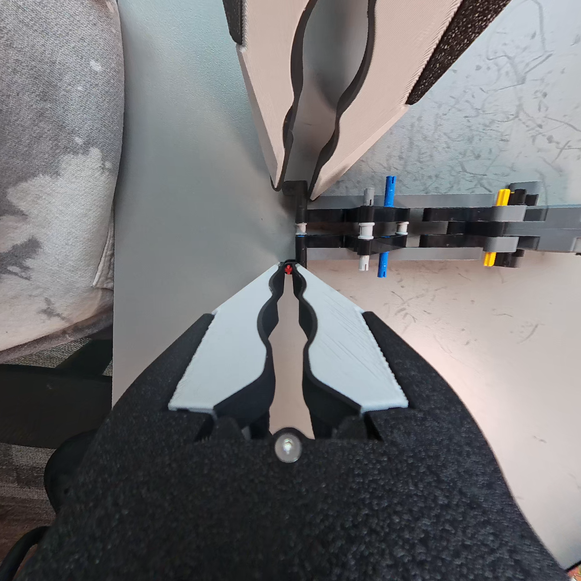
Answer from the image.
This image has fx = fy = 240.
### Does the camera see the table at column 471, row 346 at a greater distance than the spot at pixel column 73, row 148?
yes

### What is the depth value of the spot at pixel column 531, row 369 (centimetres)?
approximately 20.9 cm

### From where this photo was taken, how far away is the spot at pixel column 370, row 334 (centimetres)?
approximately 8.6 cm

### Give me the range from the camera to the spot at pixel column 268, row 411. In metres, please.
approximately 0.204 m

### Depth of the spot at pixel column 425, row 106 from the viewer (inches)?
approximately 5.9 in

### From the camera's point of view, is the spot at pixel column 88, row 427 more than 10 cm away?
yes

